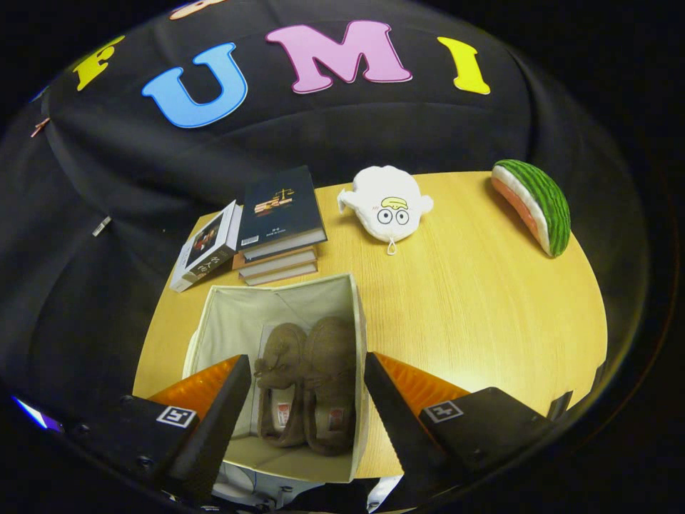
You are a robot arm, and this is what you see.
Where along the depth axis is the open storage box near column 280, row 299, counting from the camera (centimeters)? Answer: 29.0 cm
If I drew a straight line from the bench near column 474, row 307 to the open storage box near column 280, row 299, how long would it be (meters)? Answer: 0.325 m
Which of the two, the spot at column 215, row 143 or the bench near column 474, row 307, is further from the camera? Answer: the spot at column 215, row 143
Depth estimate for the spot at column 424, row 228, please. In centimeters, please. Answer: 50.5 cm
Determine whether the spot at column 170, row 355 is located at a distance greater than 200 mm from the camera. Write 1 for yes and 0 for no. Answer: 1
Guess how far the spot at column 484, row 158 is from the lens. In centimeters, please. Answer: 69.5 cm
